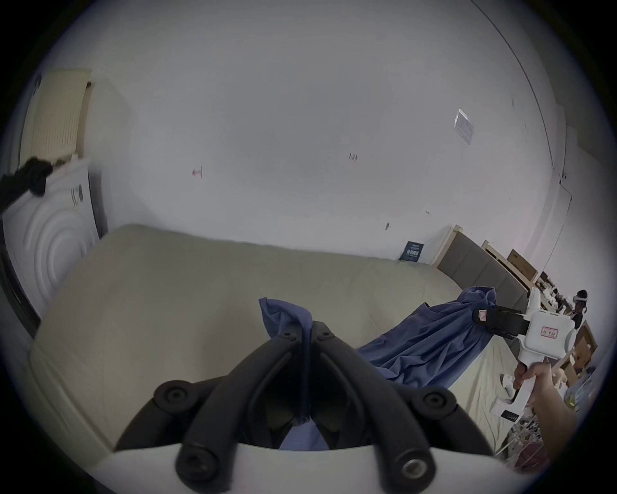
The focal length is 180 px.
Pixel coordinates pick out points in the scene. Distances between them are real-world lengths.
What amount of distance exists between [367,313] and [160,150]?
3.447 feet

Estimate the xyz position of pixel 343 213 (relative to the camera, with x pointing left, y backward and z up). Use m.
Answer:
(-0.164, -0.858, 0.167)

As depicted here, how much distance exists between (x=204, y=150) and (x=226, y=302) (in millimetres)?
587

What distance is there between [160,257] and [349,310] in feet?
2.295

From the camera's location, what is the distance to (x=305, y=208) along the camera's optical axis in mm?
807

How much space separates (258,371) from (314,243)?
2.800 feet

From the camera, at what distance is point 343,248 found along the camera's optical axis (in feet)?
3.173

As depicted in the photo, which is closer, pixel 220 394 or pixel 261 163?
pixel 220 394

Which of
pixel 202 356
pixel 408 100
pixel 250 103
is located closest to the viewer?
pixel 202 356

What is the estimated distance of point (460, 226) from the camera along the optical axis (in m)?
1.098

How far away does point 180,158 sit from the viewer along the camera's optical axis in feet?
1.884

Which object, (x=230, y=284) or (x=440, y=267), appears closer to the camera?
(x=230, y=284)

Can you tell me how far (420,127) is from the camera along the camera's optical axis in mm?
678

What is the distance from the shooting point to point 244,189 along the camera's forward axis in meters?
0.707

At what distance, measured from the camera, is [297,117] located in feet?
1.955

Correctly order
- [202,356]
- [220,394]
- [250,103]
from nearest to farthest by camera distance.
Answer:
[220,394] → [202,356] → [250,103]

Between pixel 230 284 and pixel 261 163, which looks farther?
pixel 261 163

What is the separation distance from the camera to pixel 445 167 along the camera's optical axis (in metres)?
0.822

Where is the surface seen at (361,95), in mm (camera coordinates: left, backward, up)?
(-223, -572, 645)

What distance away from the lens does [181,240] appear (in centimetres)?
64.6

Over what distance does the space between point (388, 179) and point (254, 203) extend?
65.2 cm

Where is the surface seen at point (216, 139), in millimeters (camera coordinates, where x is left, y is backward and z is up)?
(364, -578, 425)

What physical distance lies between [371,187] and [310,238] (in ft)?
1.285
